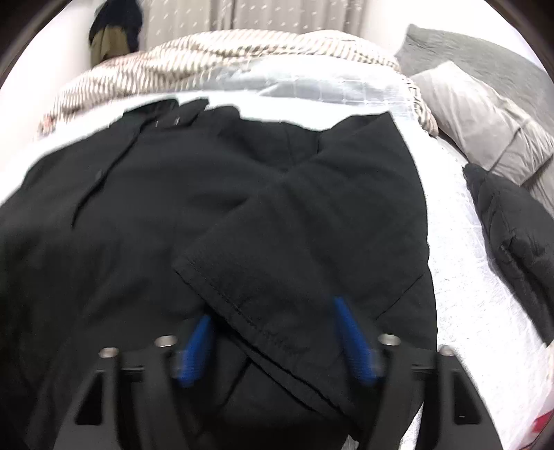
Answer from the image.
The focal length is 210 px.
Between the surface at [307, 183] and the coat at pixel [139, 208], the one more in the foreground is the surface at [307, 183].
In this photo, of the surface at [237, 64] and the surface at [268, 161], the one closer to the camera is the surface at [268, 161].
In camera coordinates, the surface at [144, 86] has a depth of 48.8 cm.
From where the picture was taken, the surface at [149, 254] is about 13.9 cm away.
